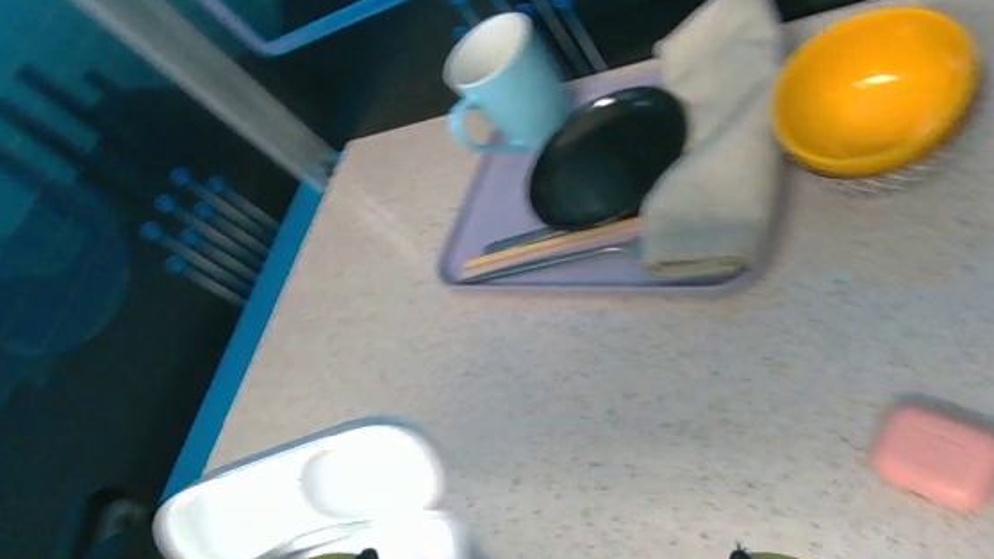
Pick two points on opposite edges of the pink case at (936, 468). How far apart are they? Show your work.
Physical size: about 4.2 cm
Edges: (927, 497), (954, 419)
Size in pixels = sqrt((954 - 927)^2 + (497 - 419)^2) = 83 px
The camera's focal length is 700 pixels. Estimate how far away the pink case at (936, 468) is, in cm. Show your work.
Depth = focal length * physical size / size in pixels = 700 * 4.2 / 83 = 35.4 cm
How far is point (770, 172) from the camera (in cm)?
47.3
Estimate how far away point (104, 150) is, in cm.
72.3
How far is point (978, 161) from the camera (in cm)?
43.2
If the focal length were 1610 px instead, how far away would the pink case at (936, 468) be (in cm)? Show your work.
Depth = focal length * physical size / size in pixels = 1610 * 4.2 / 83 = 81.5 cm
